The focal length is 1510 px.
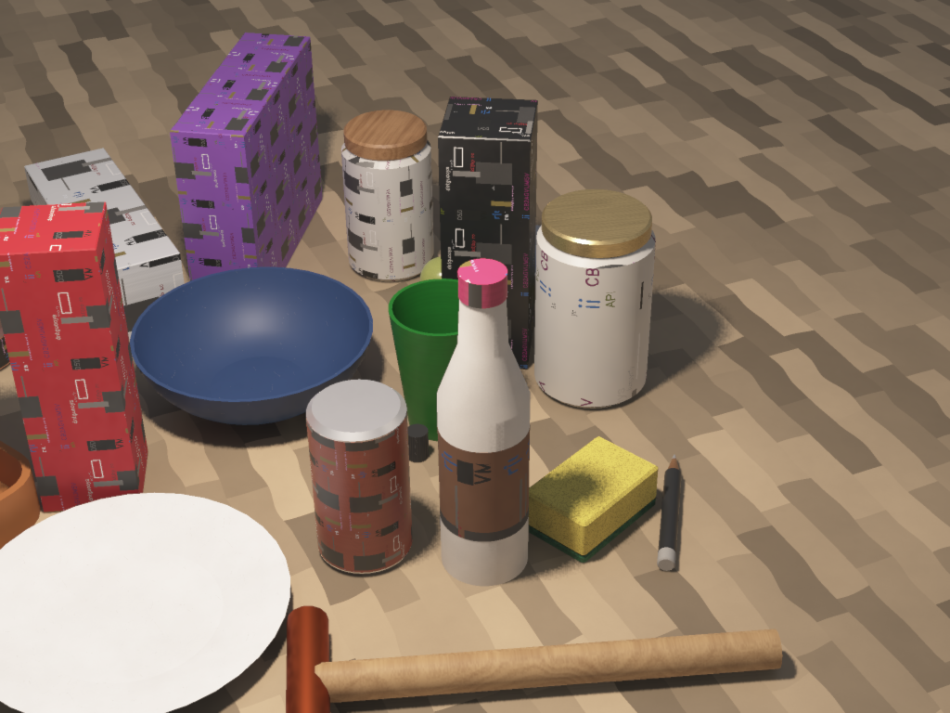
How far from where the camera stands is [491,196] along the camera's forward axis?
113.7cm

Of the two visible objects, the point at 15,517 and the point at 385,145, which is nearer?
the point at 15,517

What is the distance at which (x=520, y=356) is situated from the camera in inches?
47.96

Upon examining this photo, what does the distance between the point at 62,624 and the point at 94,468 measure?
0.12 m

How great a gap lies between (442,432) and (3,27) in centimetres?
111.4

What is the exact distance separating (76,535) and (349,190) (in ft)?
1.33

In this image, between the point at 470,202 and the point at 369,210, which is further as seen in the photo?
the point at 369,210

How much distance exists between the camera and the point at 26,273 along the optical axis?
971 millimetres

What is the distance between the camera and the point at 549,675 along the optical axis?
3.047 ft

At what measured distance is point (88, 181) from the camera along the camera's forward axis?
1348 mm

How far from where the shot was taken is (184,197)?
124.6 cm

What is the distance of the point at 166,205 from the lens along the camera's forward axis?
1456 millimetres

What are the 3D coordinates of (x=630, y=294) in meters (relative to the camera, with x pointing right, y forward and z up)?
(0.116, 1.123, 0.046)

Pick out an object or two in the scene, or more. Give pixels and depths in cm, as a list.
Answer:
- can [360,475]: 97.5 cm
- cap [417,443]: 111.7 cm

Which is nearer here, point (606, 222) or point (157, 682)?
point (157, 682)

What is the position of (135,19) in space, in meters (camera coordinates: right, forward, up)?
(-0.414, 1.838, 0.410)

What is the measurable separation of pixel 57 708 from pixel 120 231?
19.10 inches

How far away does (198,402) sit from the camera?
1.11 meters
